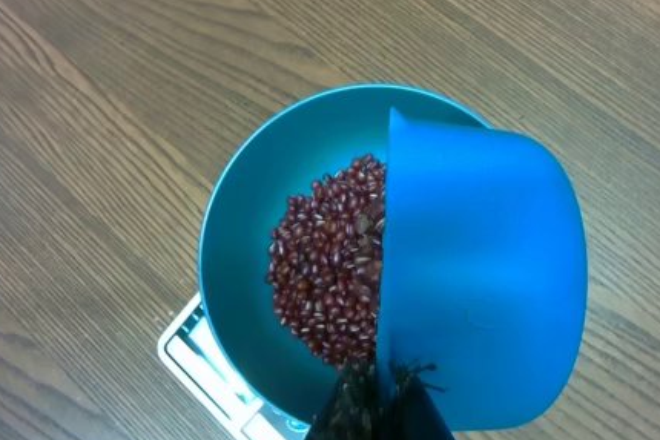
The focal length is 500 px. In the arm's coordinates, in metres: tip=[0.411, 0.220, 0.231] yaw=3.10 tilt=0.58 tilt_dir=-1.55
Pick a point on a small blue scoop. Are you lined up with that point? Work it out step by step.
Small blue scoop: at (482, 310)
Spot straight below the gripper: (408, 321)
Gap right in the picture ≈ 0.018 m
Gap up in the picture ≈ 0.016 m
Picture right, in the arm's axes = (cos(yaw), sin(yaw)) = (cos(3.10), sin(3.10)) = (-0.999, 0.042)
Picture up, in the arm's axes = (-sin(yaw), cos(yaw)) = (-0.042, -0.999)
Move = gap right × picture right + gap up × picture up = 0.018 × (-0.999, 0.042) + 0.016 × (-0.042, -0.999) = (-0.019, -0.015) m
Target = tip + move = (0.411, 0.220) + (-0.019, -0.015) = (0.392, 0.205) m
Distance to move = √((-0.019)² + (-0.015)²) = 0.024 m
Lined up (within 0.02 m)? 0.024 ≥ 0.02, so no
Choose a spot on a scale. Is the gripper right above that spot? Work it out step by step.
Scale: at (267, 433)
Spot straight below the gripper: (408, 321)
Gap right in the picture ≈ -0.087 m
Gap up in the picture ≈ -0.069 m
Picture right, in the arm's axes = (cos(yaw), sin(yaw)) = (cos(3.10), sin(3.10)) = (-0.999, 0.042)
Picture up, in the arm's axes = (-sin(yaw), cos(yaw)) = (-0.042, -0.999)
Move = gap right × picture right + gap up × picture up = -0.087 × (-0.999, 0.042) + (-0.069) × (-0.042, -0.999) = (0.090, 0.065) m
Target = tip + move = (0.411, 0.220) + (0.090, 0.065) = (0.501, 0.285) m
Distance to move = √(0.090² + 0.065²) = 0.111 m
Lined up (within 0.02 m)? 0.111 ≥ 0.02, so no
